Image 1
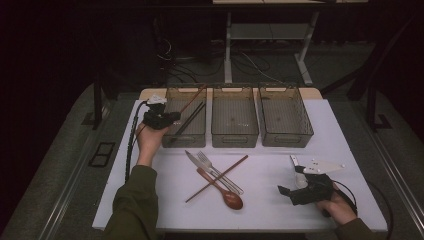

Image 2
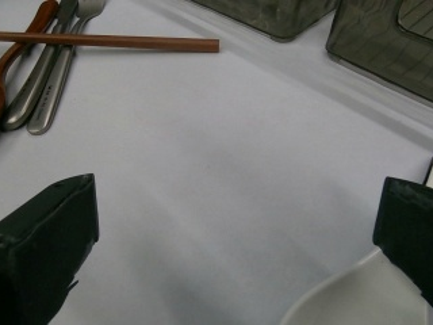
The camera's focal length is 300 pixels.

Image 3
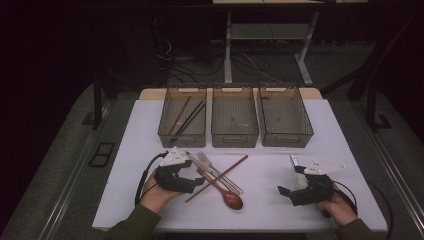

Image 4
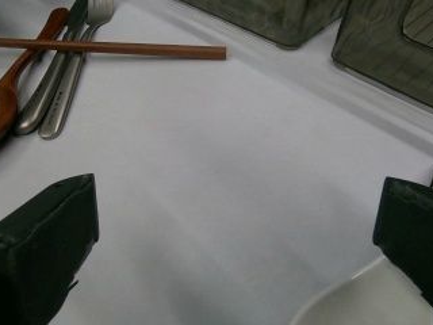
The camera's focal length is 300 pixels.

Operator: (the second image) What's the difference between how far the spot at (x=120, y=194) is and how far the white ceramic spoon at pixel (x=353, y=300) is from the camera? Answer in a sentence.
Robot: My estimate is 3.6 cm.
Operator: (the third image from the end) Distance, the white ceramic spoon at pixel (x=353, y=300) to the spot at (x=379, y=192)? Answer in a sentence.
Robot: They're about 5.3 cm apart.
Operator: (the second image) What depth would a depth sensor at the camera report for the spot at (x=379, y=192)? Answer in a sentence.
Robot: It's about 13.5 cm away.
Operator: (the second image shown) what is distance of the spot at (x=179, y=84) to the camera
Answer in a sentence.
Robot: The spot at (x=179, y=84) sits about 18.6 cm away.
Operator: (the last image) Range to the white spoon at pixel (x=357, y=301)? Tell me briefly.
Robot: Around 10.7 cm.
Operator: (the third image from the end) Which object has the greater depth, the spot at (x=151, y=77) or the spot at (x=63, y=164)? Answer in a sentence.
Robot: The spot at (x=151, y=77) is the more distant one.
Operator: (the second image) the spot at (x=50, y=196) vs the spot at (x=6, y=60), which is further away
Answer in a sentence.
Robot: The spot at (x=6, y=60) is deeper.
